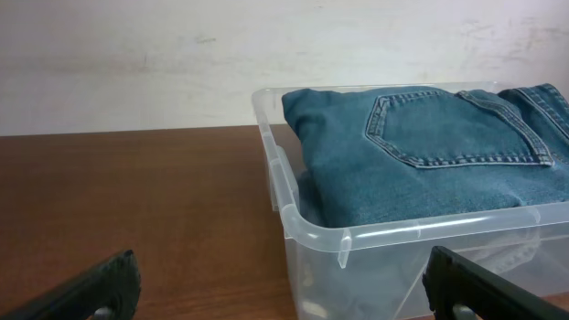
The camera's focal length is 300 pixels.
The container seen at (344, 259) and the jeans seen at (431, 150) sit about 171 millimeters from each other.
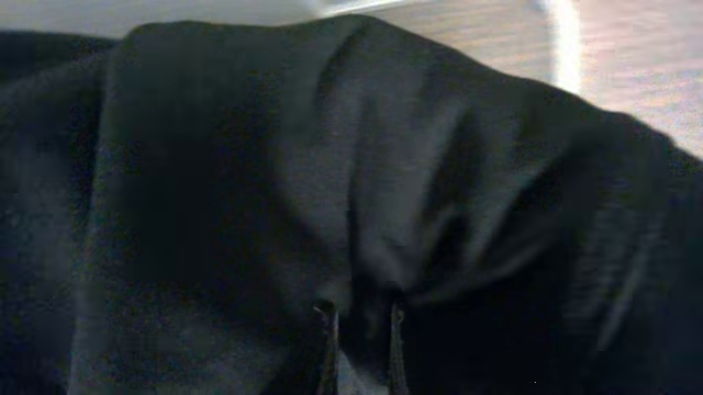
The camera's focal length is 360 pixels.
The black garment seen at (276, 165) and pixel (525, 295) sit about 107 millimeters from each other.
